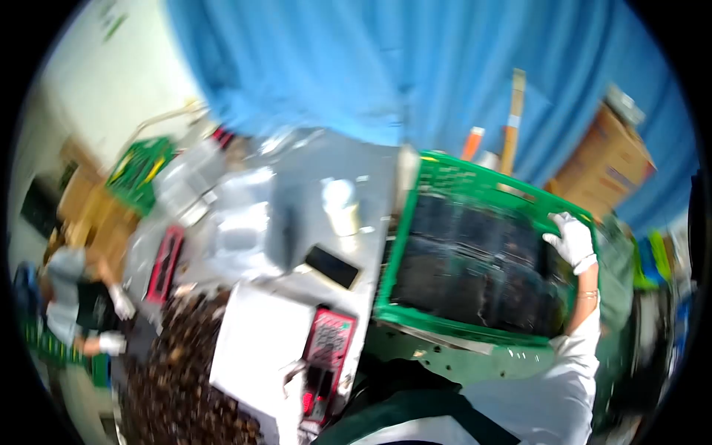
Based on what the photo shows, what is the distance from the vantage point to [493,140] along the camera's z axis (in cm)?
78.1

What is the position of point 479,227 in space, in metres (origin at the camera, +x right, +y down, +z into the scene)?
(0.326, -0.001, 0.549)

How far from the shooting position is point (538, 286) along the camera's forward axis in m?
0.466

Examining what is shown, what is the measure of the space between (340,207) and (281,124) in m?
0.653

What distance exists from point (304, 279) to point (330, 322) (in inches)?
6.50

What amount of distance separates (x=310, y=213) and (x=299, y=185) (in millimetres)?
111

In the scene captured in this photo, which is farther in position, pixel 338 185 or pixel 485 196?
pixel 485 196

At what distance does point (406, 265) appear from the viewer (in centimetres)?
51.8

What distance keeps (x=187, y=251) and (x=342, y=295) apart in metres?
0.624

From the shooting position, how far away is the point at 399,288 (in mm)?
499

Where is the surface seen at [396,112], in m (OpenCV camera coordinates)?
(0.148, -0.431, 0.767)

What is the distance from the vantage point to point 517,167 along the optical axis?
793mm

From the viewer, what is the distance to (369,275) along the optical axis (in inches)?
23.46

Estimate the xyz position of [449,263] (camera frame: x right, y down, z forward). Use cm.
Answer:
(22.0, 8.3, 50.8)

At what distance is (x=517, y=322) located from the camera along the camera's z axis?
427mm

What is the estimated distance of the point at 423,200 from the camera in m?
0.623

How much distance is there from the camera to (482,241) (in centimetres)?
53.1

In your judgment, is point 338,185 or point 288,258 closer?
point 338,185

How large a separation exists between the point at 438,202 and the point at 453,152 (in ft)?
1.243

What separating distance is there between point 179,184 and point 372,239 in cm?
68.8
